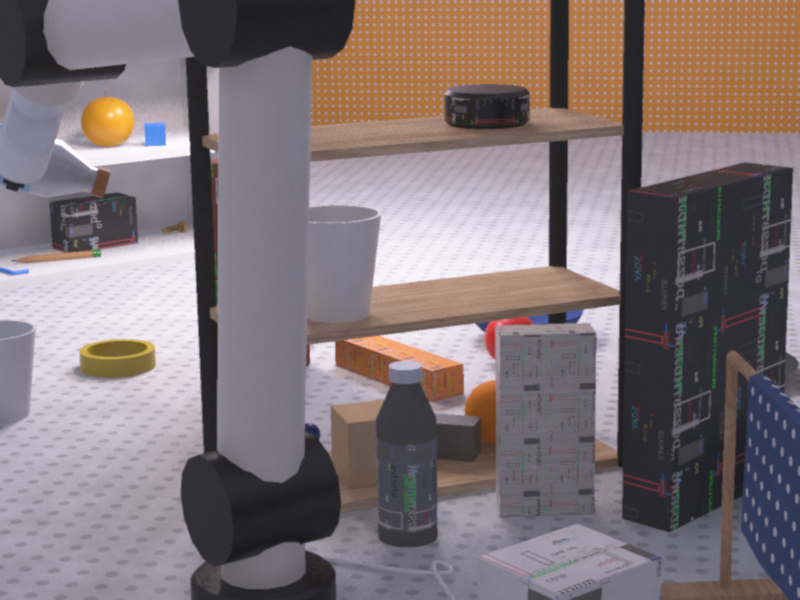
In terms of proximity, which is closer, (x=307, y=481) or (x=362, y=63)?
(x=307, y=481)

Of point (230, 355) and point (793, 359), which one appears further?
point (793, 359)

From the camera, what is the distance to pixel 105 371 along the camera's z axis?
209.9cm

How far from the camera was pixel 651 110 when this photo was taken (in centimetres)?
399.8

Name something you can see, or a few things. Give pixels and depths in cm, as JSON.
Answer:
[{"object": "bottle", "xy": [406, 461], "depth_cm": 153.5}]

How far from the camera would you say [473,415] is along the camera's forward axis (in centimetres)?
177.9

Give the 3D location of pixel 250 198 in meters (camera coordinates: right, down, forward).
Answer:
(-0.113, -0.077, 1.285)

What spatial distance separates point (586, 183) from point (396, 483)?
1.90m

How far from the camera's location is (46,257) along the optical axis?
8.787ft

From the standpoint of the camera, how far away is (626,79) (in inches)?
65.33

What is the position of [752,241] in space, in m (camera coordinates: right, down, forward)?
(0.333, -0.055, 1.608)

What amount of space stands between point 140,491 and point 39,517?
11.1 centimetres

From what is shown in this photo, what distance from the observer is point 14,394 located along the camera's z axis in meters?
1.93

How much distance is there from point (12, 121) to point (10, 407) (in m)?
0.43

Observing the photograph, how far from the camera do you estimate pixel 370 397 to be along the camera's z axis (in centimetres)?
200.4

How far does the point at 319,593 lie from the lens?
4.537 ft

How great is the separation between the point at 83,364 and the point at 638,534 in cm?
82.9

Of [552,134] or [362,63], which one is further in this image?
[362,63]
